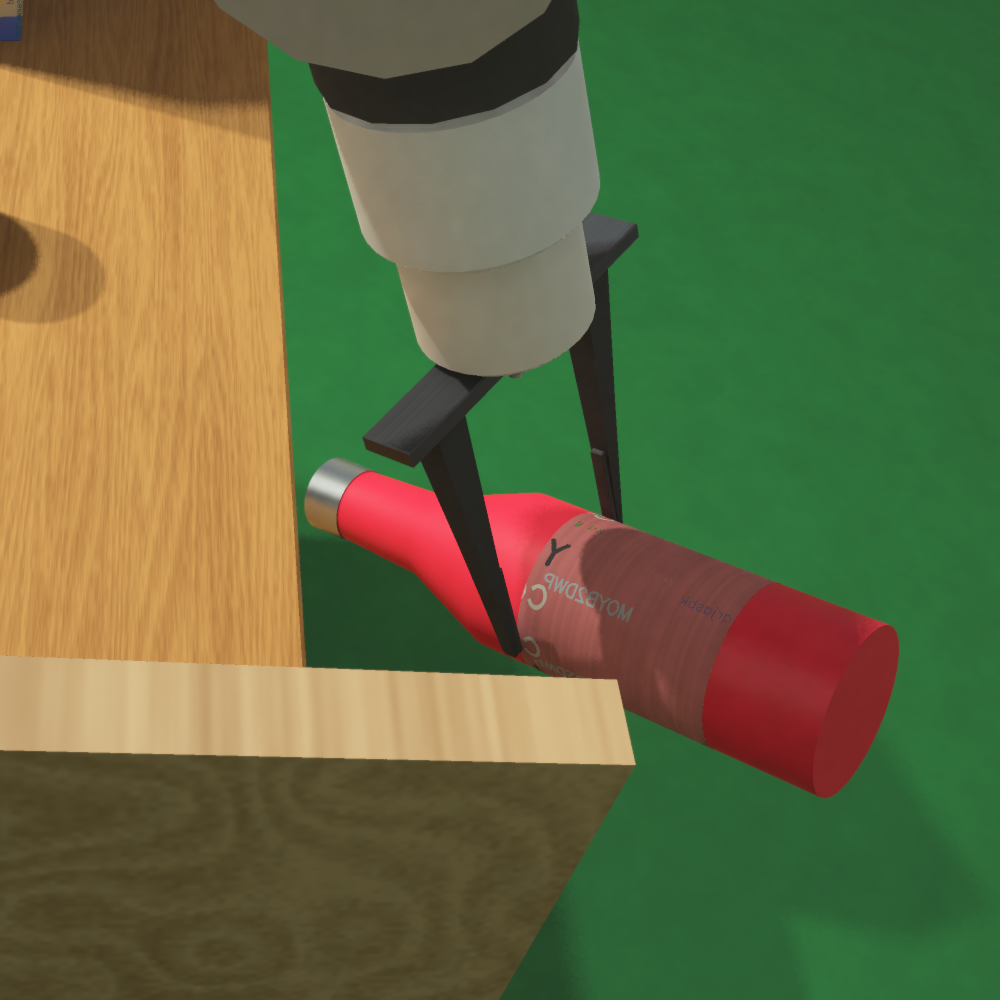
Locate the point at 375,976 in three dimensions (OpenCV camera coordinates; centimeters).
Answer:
(-2.9, 10.9, 35.8)

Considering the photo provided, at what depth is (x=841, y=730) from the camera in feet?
1.634

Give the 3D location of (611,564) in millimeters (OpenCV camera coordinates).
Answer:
(38, 22, 530)

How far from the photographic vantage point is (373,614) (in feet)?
4.839

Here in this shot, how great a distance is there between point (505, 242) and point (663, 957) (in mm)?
1009

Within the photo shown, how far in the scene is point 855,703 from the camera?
1.643 feet

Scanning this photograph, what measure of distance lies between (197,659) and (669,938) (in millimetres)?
821

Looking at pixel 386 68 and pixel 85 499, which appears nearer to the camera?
pixel 386 68

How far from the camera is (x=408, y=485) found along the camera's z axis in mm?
603

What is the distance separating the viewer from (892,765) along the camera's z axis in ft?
4.965

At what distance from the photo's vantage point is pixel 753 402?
1.826m

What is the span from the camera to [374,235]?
433 mm

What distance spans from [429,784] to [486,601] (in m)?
0.229

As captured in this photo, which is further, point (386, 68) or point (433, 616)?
point (433, 616)

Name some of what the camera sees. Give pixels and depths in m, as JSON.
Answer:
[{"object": "bottle", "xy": [645, 623], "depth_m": 0.515}]

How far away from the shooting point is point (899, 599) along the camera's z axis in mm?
1669

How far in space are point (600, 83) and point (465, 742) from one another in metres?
2.024

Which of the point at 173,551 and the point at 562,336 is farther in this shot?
the point at 173,551
